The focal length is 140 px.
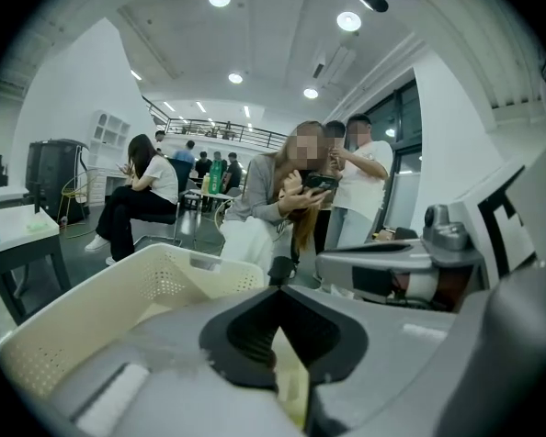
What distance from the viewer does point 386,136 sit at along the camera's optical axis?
2663mm

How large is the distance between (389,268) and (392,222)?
3.383 metres

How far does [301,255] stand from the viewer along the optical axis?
200.8 centimetres

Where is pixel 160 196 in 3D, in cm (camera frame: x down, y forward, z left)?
(-18.3, 99.8, 96.6)

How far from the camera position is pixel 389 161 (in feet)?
2.398

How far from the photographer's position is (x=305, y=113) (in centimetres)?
468.0

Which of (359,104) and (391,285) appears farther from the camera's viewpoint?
(359,104)

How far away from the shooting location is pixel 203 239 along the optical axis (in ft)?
5.983

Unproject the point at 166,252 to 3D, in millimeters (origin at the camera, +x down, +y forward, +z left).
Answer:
(74, 260, 234)

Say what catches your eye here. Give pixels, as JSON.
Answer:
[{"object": "basket", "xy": [114, 299]}]

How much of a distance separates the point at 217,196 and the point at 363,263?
4.867ft

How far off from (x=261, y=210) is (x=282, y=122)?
5.831 metres

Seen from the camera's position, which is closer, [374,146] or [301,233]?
[301,233]

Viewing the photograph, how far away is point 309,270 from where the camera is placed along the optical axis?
5.198ft

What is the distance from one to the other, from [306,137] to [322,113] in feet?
18.853

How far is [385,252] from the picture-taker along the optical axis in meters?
0.095

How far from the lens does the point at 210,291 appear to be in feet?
0.926

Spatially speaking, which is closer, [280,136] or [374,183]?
[374,183]
